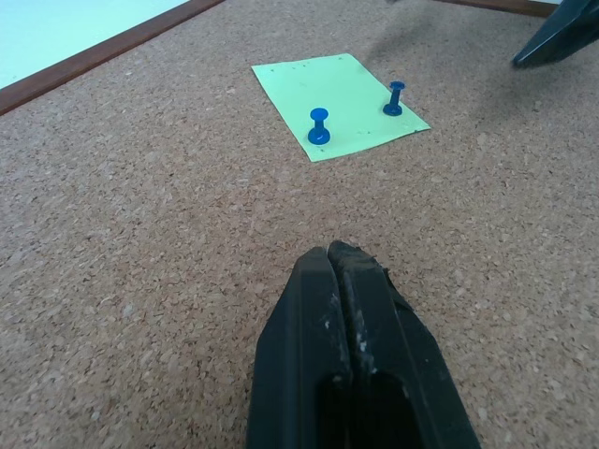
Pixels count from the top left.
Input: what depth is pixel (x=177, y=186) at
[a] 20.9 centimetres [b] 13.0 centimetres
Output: [b] 13.0 centimetres
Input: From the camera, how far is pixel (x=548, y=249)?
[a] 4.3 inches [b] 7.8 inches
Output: [a] 4.3 inches
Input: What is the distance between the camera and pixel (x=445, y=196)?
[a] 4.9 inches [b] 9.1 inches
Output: [a] 4.9 inches
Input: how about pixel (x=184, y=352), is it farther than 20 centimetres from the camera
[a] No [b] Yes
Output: [a] No
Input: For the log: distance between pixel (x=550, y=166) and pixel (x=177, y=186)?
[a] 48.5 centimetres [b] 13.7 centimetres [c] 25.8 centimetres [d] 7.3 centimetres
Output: [b] 13.7 centimetres
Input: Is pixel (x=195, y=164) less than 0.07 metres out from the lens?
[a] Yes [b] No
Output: [b] No
